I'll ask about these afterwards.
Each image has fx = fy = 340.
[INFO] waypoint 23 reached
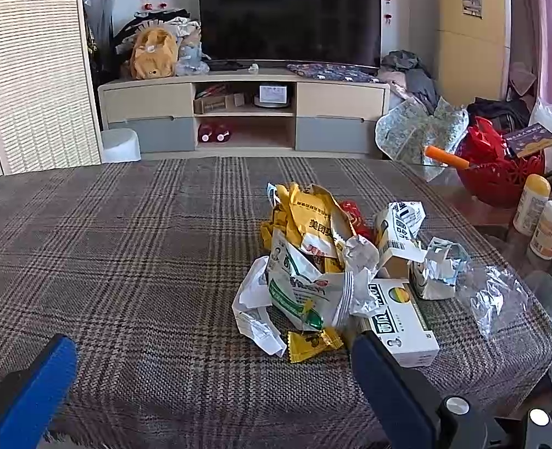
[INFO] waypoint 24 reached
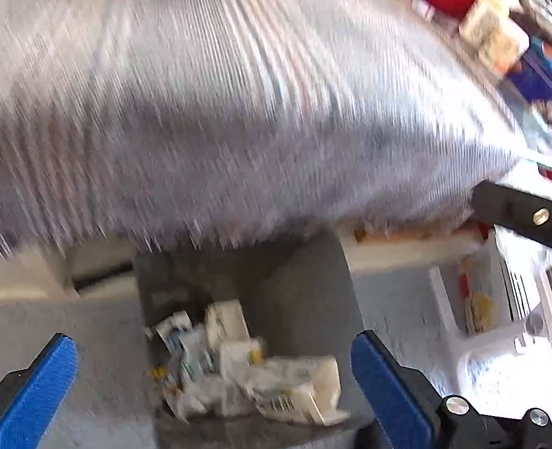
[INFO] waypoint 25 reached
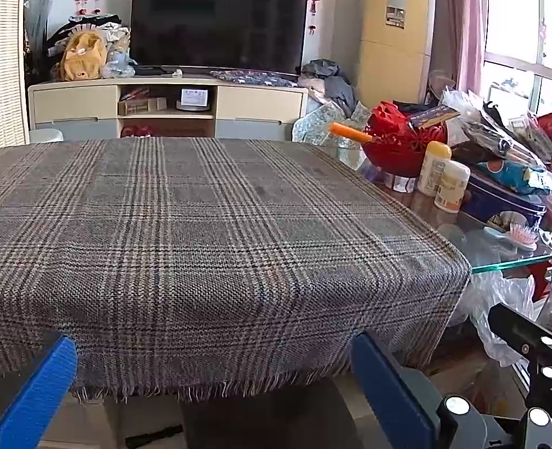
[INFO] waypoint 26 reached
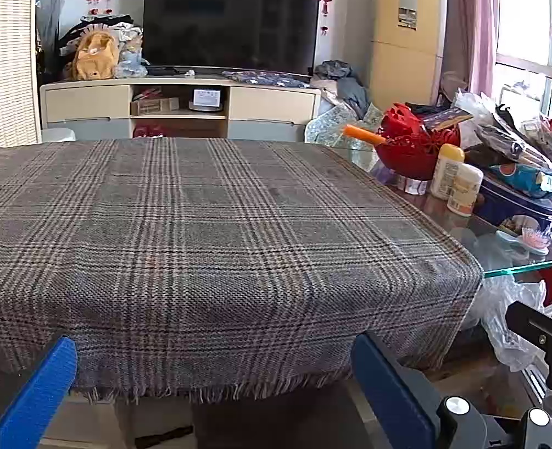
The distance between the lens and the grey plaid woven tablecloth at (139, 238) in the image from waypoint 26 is 33 centimeters.
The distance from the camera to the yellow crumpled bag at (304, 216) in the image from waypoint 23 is 34 centimeters.
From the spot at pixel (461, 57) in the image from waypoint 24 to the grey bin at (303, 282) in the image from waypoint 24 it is 33 centimeters.
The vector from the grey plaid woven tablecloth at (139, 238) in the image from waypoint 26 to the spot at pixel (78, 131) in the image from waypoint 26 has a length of 152 centimeters.
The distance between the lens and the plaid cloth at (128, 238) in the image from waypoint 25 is 32 centimeters.
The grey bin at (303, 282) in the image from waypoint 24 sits 38 centimeters from the camera.
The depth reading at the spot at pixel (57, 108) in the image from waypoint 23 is 92 centimeters.
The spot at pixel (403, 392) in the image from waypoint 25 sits 8 centimeters from the camera.
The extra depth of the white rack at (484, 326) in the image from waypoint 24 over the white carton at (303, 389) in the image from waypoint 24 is 30 centimeters.
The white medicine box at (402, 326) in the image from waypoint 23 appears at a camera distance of 27 centimeters.
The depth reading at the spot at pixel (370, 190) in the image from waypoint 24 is 26 centimeters.
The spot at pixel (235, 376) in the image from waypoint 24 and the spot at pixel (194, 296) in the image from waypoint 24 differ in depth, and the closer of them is the spot at pixel (235, 376) in the image from waypoint 24.
